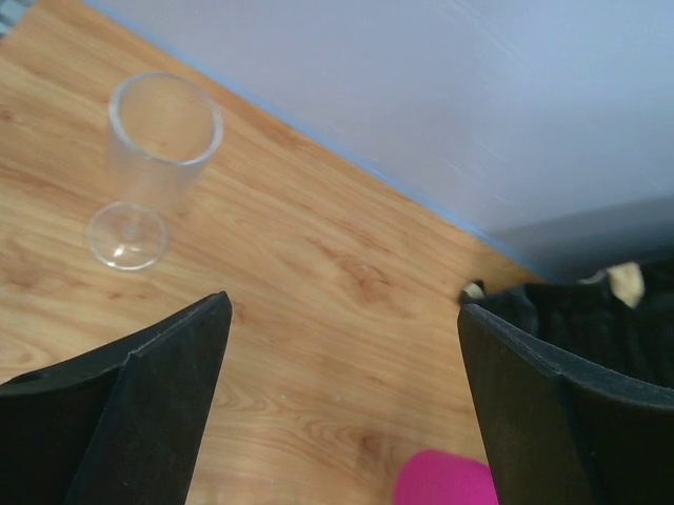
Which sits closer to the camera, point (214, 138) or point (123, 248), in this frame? Point (214, 138) is the nearer one.
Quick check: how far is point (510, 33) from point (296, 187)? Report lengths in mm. About 271 millimeters, straight-line.
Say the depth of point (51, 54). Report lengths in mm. I'd say 386 millimeters.
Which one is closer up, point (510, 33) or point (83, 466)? Point (83, 466) is nearer.
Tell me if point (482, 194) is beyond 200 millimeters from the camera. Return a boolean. True
